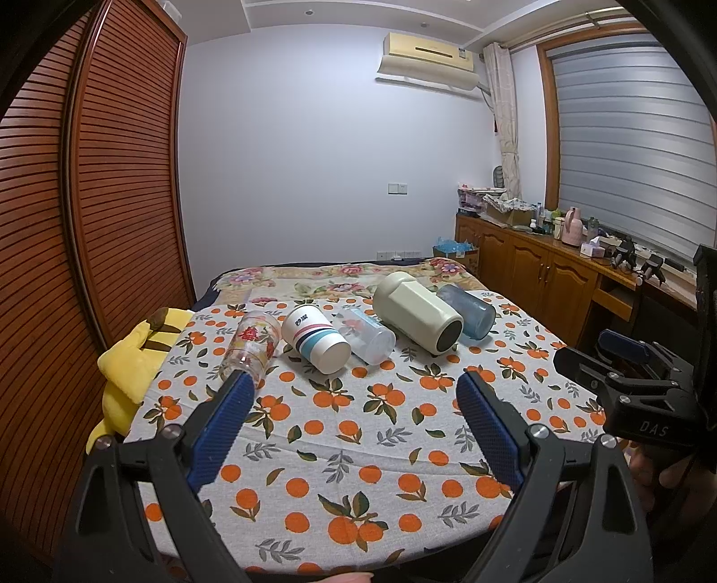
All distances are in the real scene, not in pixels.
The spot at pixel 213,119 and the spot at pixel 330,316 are 221 cm apart.
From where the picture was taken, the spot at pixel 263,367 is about 32 cm away.
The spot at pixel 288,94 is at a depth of 173 cm.
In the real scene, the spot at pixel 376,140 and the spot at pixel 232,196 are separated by 128 cm, point to point.
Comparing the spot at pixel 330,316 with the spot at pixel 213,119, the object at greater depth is the spot at pixel 213,119.
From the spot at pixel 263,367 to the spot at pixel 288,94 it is 227 cm.
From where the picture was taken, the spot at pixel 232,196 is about 199 cm away.
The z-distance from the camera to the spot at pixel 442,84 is 187 cm.
